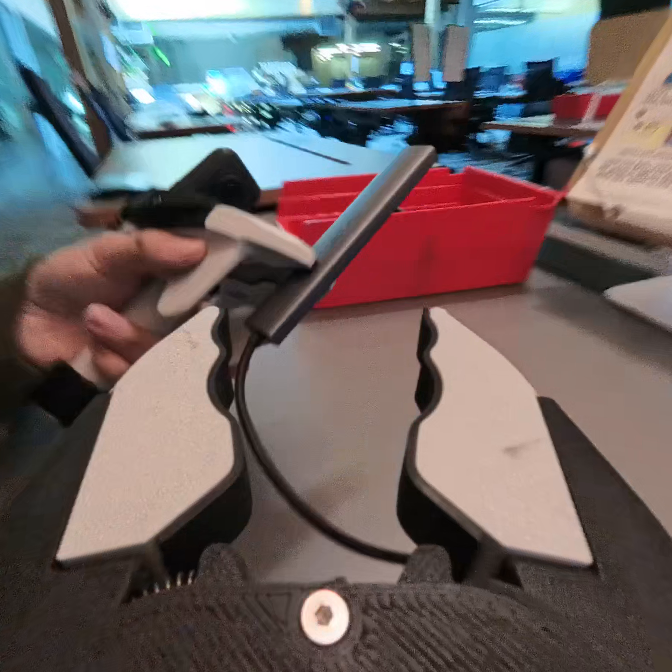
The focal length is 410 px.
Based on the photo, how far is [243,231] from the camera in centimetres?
17.5

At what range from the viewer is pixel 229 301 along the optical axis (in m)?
0.232

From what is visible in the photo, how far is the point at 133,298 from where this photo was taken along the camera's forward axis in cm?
21.5

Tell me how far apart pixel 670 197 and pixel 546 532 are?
1.303 feet

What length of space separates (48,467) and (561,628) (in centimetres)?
8.3

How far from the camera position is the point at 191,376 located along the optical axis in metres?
0.094

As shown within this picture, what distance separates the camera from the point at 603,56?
167.1cm

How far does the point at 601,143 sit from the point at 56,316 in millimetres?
489

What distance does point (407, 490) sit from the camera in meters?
0.075

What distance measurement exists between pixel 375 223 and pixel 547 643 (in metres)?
0.157

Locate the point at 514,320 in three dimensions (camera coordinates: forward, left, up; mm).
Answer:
(422, -181, 16)

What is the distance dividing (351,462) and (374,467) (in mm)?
15

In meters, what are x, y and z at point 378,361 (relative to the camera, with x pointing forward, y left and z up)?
(0.367, -0.037, -0.023)

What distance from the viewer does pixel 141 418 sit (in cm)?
8.2

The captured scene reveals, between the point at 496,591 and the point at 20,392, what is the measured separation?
259 millimetres

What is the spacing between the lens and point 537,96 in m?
4.018

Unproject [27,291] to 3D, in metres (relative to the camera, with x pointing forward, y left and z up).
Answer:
(0.216, 0.169, 0.025)

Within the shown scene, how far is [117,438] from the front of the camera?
0.255ft
